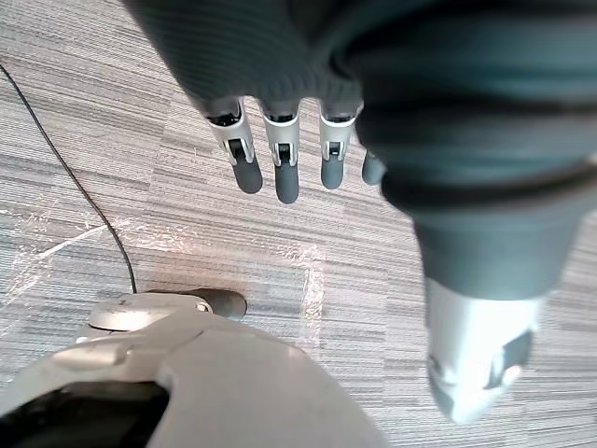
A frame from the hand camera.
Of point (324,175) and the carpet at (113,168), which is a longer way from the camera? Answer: the carpet at (113,168)
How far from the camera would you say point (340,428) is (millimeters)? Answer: ~92 millimeters
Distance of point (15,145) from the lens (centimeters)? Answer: ~45.6 centimeters
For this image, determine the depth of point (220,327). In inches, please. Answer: ~5.5 inches
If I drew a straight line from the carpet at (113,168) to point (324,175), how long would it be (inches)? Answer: ~19.3 inches
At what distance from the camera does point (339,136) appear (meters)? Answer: ~0.142 meters
